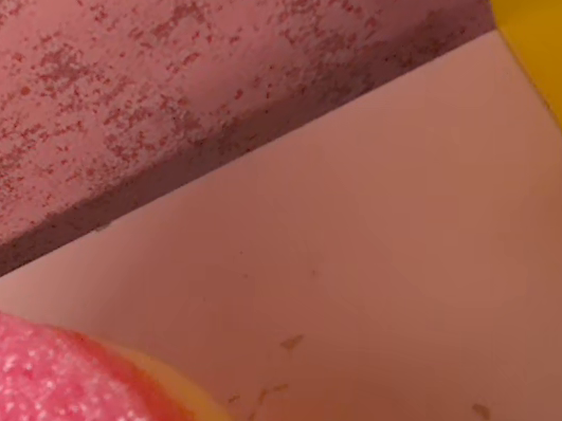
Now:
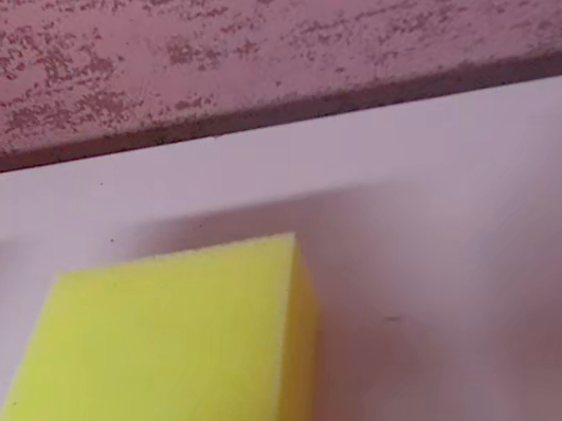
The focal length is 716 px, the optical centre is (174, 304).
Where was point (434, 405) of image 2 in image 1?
out of view
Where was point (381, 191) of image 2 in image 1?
out of view
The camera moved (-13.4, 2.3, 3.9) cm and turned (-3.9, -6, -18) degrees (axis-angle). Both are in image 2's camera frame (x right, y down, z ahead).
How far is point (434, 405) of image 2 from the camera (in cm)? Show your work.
Same point in image 1: out of view, so can't triangulate
Estimated depth ≈ 16.0 cm
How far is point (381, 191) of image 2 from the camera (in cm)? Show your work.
Same point in image 1: out of view, so can't triangulate
Estimated depth ≈ 21.2 cm
